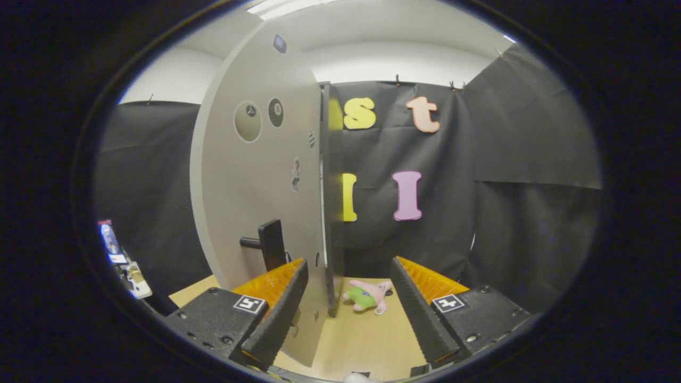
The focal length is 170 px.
Looking at this photo, what's the depth of the spot at (x=350, y=85)? No need to be exact.
About 91 cm from the camera.
How far away does the spot at (x=449, y=253) sit from the point where this was shot? No need to be exact.
82 cm or so.
Let me know the depth of the spot at (x=383, y=96). No need to be exact.
Close to 89 cm.
Please tell me the depth of the spot at (x=409, y=125) as seen from the camera. No need to be exact.
Close to 86 cm.
How far from the camera would you say the spot at (x=326, y=247) is? No need to be exact.
Its depth is about 48 cm.
So how far away from us is the spot at (x=326, y=232) in this picture? No need to be exact.
Estimated at 48 cm.
How far from the camera would you say the spot at (x=464, y=117) is? No need to be exact.
It's about 75 cm away.
Estimate, in the real 3D scene, the distance from the spot at (x=464, y=117) to the spot at (x=326, y=247). No need to be exact.
Somewhere around 109 cm.
